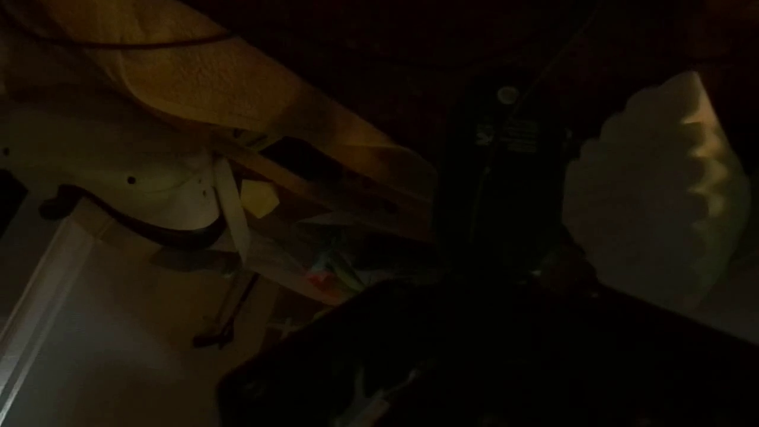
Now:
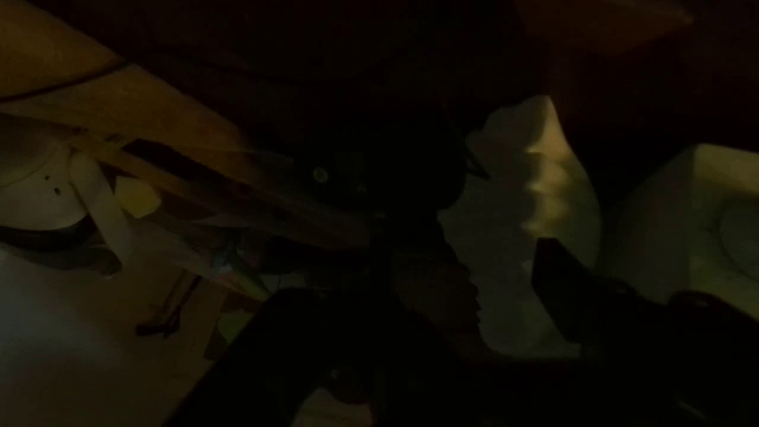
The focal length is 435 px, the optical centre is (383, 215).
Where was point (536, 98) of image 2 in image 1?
[682, 74]
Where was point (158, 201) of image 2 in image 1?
[276, 202]
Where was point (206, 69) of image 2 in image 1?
[358, 71]
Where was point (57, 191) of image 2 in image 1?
[204, 193]
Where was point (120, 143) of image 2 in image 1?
[261, 146]
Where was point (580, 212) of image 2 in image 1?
[733, 176]
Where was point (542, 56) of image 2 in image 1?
[700, 34]
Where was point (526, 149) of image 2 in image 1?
[682, 121]
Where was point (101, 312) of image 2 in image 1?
[161, 324]
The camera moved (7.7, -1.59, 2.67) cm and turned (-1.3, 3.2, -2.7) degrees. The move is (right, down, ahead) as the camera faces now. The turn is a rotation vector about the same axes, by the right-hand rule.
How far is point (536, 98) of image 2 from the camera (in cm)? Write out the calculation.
Same point in image 1: (682, 74)
Lens distortion: small
With the camera's turn undone = (682, 74) rotated by (1.3, -3.2, 2.7) degrees = (656, 82)
Parallax in x = 656 - 536 = 120 px
Pixels from centre = 656 - 383 = 273 px
Depth = (focal length * move right - pixels from centre * move ahead) / parallax = (435 * 7.7 - 273 * 2.67) / 120 = (3349.5 - 728.91) / 120 = 2620.59 / 120 = 21.8 cm
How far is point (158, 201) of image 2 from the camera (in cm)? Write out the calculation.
Same point in image 1: (276, 202)
Lens distortion: small
With the camera's turn undone = (276, 202) rotated by (1.3, -3.2, 2.7) degrees = (251, 186)
Parallax in x = 251 - 158 = 93 px
Pixels from centre = 251 - 383 = -132 px
Depth = (focal length * move right - pixels from centre * move ahead) / parallax = (435 * 7.7 - (-132) * 2.67) / 93 = (3349.5 - (-352.44)) / 93 = 3701.94 / 93 = 39.8 cm
